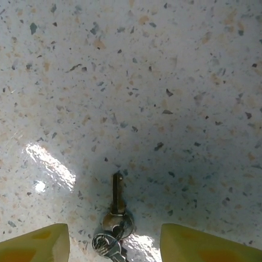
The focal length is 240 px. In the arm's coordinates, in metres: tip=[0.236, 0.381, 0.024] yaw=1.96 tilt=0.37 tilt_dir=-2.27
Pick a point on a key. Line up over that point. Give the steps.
Key: pixel (116, 190)
Spot straight below the gripper: (118, 221)
Error right in the image ≈ -0.001 m
Error up in the image ≈ 0.014 m
Image right, in the arm's axes = (cos(yaw), sin(yaw)) = (cos(1.96), sin(1.96)) = (-0.379, 0.925)
Image up, in the arm's axes = (-sin(yaw), cos(yaw)) = (-0.925, -0.379)
Move = error right × image right + error up × image up = -0.001 × (-0.379, 0.925) + 0.014 × (-0.925, -0.379) = (-0.013, -0.006) m
Goal = tip + move = (0.236, 0.381) + (-0.013, -0.006) = (0.223, 0.375) m
Length of the move = √((-0.013)² + (-0.006)²) = 0.014 m
Lined up to begin with (within 0.02 m)? 0.014 < 0.02, so yes
